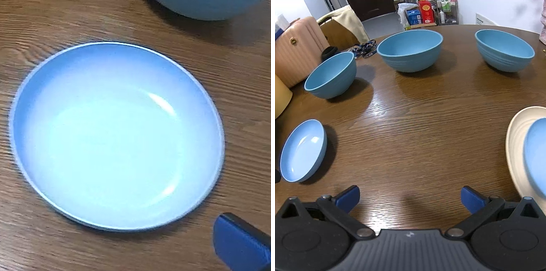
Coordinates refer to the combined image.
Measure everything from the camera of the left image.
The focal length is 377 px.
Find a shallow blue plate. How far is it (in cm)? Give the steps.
Location: (117, 135)
Edge pixels: (9, 137), (224, 137)
Size in pixels = 224 − 9 = 215 px
Actual size ≈ 14.5 cm
Depth = focal length × actual size ÷ size in pixels = 377 × 14.5 ÷ 215 = 25.4 cm
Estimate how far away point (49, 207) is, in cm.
24.4
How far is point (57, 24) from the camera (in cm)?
33.0
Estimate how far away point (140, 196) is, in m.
0.249
